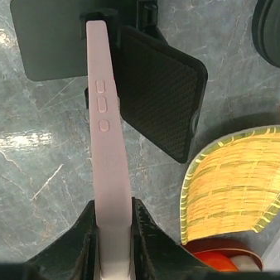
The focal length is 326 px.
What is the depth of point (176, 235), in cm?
52.1
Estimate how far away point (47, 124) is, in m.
0.326
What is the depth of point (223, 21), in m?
0.289
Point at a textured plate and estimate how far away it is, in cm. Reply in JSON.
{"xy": [161, 91], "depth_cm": 18.6}
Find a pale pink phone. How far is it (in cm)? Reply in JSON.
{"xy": [107, 116], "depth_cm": 13.6}
